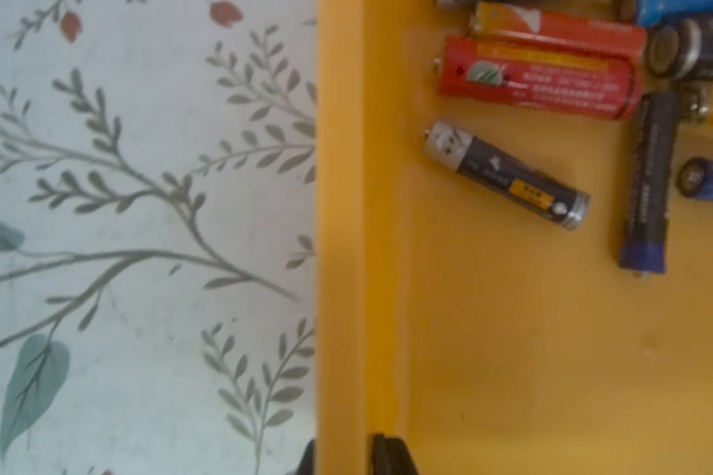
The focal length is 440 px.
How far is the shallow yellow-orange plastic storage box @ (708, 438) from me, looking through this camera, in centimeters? Approximately 11.1 cm
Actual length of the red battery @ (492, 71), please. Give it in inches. Approximately 2.0 in
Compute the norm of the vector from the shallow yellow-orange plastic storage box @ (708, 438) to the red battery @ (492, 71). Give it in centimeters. Approximately 10.3 cm
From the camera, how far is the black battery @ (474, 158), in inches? Approximately 4.3 in
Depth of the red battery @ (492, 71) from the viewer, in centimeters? Approximately 10.7 cm
